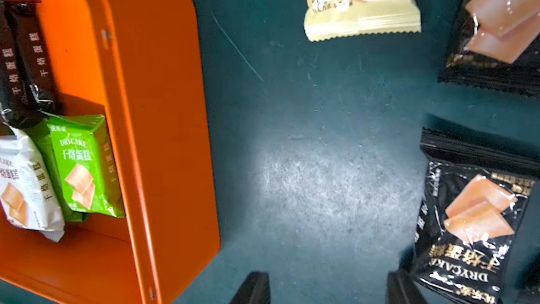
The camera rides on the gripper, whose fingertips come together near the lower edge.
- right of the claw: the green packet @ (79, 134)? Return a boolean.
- False
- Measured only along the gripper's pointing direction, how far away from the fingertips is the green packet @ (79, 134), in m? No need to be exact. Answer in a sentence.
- Ignoring sideways offset, the green packet @ (79, 134) is ahead of the fingertips along the approach axis by 0.13 m.
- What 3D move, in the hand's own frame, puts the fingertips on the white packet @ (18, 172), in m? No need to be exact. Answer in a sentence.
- In the end effector's frame, the offset from the fingertips to the white packet @ (18, 172) is 0.22 m to the left, 0.04 m down and 0.12 m forward.
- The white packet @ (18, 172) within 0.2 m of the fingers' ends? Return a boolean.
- False
